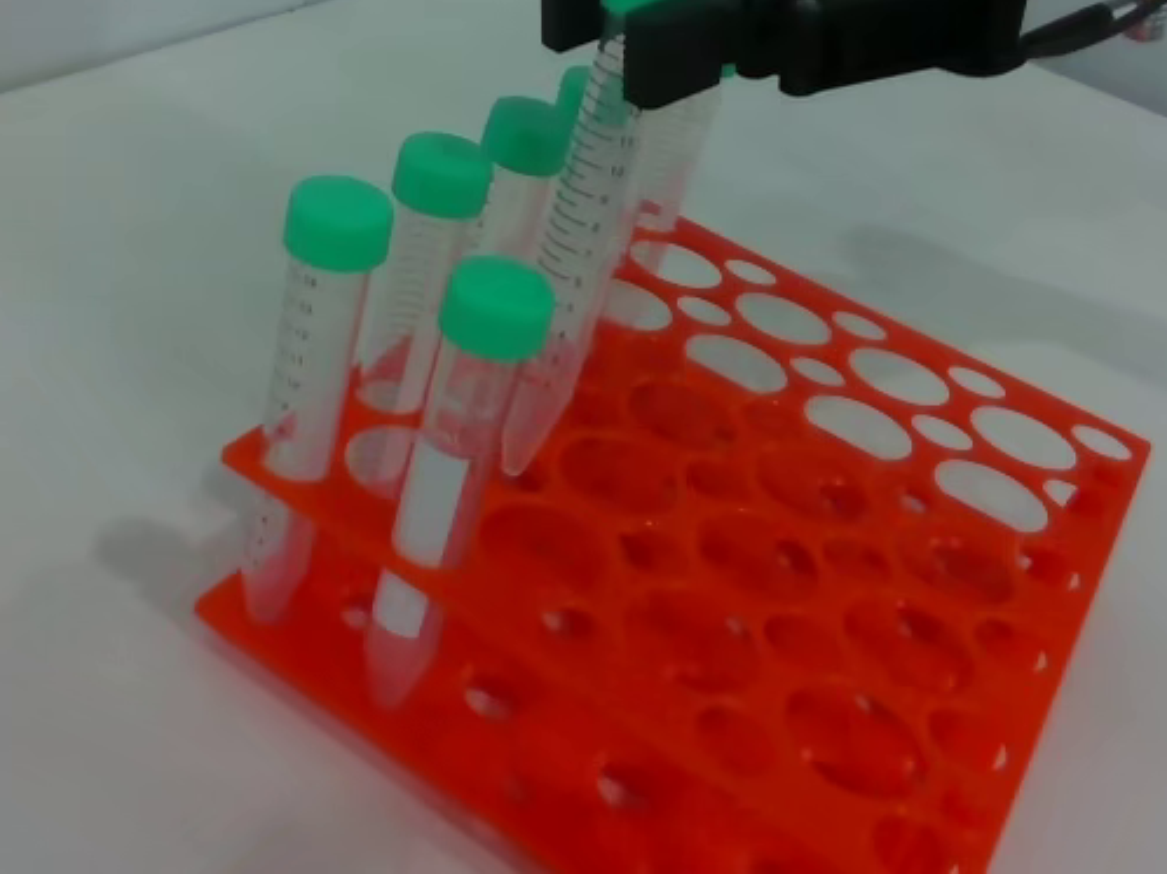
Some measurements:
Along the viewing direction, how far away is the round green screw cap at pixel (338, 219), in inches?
Around 10.2in.
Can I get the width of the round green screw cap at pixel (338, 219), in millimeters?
Around 19mm.
